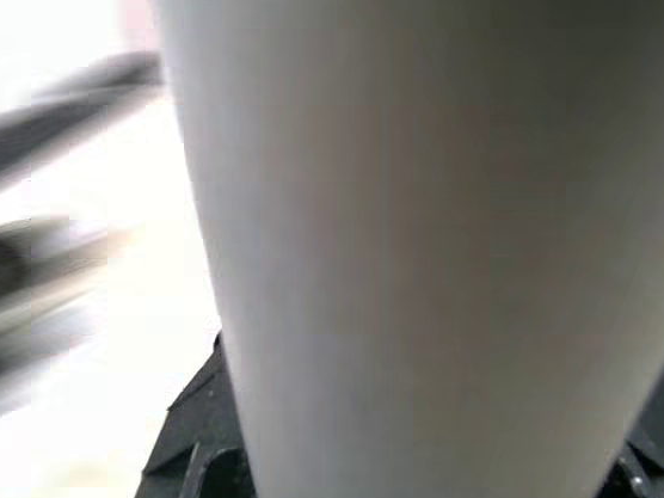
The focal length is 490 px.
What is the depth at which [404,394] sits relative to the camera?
0.167ft

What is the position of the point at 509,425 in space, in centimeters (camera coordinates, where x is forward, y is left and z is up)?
(5.3, -1.9, -1.9)

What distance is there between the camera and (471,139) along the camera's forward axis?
38mm

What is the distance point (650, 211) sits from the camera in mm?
41

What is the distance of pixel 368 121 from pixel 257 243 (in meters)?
0.017

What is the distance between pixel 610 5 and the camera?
1.30 inches

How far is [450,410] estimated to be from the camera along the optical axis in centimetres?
5.2

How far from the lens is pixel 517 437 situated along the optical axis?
5.4cm

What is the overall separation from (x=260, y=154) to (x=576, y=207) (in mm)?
27

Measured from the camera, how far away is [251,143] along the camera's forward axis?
43 millimetres

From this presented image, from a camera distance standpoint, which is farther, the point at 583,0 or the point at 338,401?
the point at 338,401

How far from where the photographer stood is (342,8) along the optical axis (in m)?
0.036

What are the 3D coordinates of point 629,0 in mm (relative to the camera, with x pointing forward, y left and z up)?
(33, -21, 17)

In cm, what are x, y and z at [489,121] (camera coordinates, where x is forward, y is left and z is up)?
(3.7, -1.2, 1.0)

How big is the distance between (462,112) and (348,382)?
0.030 metres

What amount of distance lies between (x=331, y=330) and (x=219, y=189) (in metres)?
0.018

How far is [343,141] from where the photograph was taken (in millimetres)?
40
